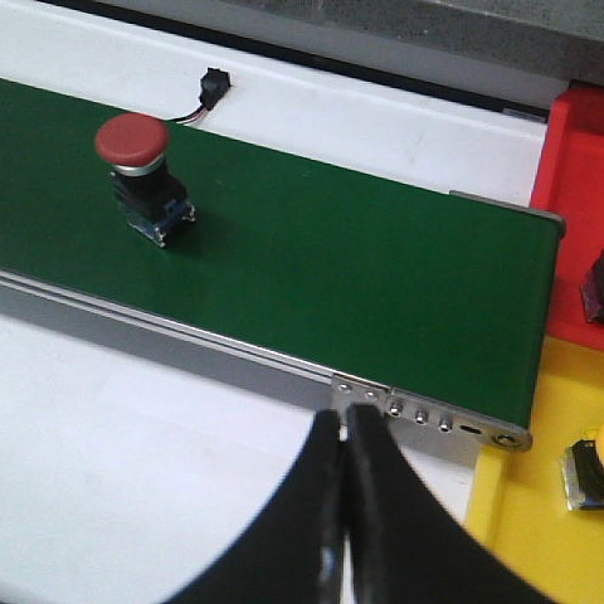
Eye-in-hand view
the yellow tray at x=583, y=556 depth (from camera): 35.5 cm
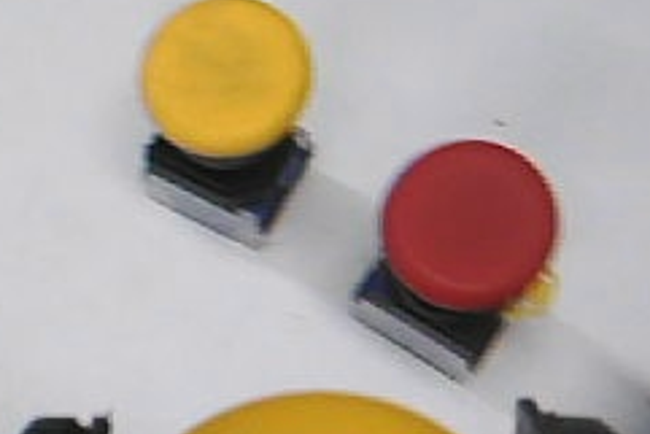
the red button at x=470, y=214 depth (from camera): 27.8 cm
